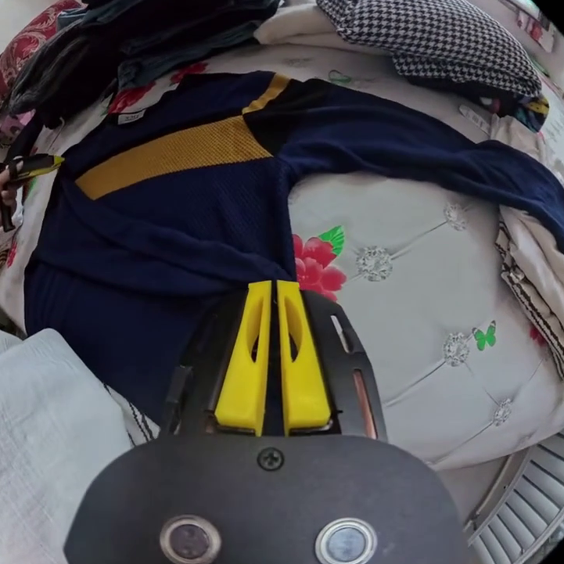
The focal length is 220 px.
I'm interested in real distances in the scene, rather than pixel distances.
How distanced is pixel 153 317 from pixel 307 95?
346mm

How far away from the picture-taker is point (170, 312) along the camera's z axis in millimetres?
215

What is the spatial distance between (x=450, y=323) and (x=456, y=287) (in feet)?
0.126

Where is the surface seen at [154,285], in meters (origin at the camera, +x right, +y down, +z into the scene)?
(-0.138, 0.004, 0.213)

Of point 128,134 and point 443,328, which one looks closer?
point 443,328

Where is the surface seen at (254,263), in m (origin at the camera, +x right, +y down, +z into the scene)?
(-0.026, -0.018, 0.204)

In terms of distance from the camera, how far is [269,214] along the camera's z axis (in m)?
0.219

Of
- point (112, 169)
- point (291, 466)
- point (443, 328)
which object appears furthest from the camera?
point (112, 169)

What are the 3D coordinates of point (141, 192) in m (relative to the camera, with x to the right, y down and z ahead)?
(-0.193, -0.127, 0.252)

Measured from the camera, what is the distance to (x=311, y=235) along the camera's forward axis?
0.219 meters

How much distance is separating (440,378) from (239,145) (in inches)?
13.62

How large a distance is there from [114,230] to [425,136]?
0.428 metres

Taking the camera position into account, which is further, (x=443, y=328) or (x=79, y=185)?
(x=79, y=185)

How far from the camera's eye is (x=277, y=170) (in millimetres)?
219

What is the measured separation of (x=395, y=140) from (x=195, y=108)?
0.296 meters

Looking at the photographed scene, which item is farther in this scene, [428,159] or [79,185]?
[79,185]

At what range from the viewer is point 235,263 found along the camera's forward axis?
8.08 inches

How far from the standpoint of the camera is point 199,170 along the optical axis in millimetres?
245

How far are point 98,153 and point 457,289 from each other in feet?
1.978

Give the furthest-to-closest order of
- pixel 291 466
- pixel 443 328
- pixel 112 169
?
pixel 112 169 > pixel 443 328 > pixel 291 466

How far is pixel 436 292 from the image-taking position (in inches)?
7.69

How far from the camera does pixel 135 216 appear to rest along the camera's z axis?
24.3 cm

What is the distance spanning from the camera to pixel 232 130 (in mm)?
246
